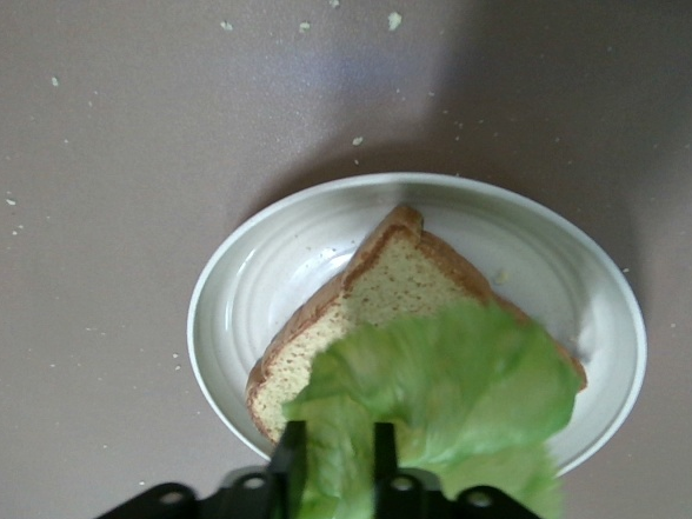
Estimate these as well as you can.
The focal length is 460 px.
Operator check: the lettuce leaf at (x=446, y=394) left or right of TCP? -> right
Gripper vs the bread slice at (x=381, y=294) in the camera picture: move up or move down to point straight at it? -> up
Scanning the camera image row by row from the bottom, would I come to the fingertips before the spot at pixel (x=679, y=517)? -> no
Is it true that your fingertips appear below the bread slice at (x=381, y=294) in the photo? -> yes
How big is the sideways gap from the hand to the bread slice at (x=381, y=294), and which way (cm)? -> right by 1.5 centimeters
